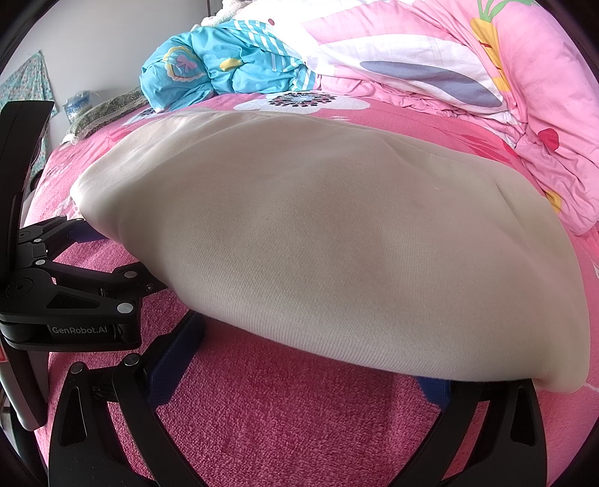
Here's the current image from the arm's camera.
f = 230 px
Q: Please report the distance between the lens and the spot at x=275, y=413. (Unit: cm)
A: 10 cm
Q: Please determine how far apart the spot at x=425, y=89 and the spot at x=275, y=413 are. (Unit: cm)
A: 53 cm
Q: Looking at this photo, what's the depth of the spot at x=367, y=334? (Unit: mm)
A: 63 mm
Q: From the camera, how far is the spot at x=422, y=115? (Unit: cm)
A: 36 cm
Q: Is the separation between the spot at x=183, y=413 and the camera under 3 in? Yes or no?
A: No
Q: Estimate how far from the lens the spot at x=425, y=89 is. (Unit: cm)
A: 32 cm
